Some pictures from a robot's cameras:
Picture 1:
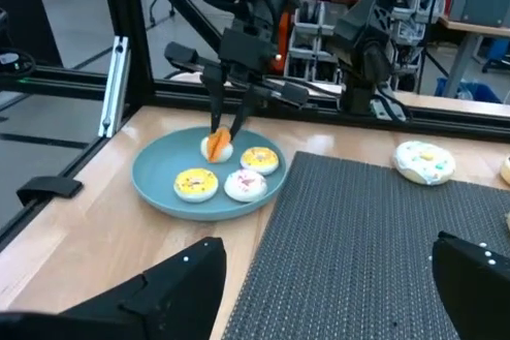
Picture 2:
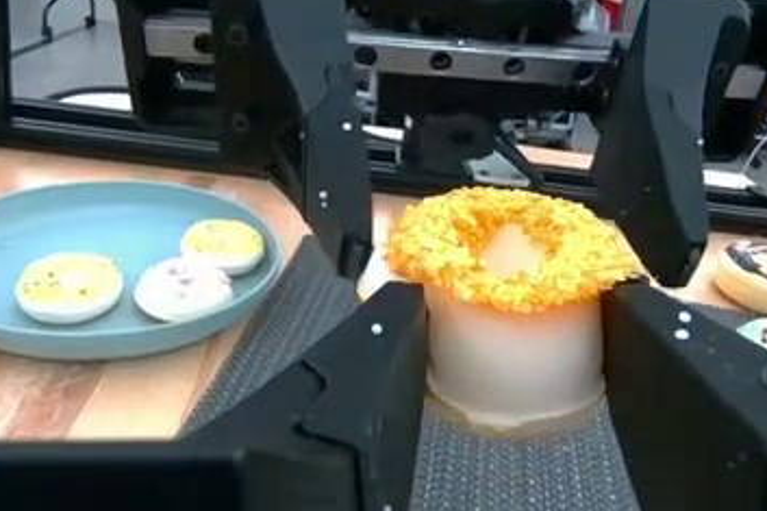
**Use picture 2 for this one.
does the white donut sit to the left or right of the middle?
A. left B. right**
A. left

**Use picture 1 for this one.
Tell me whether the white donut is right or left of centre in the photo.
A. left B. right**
B. right

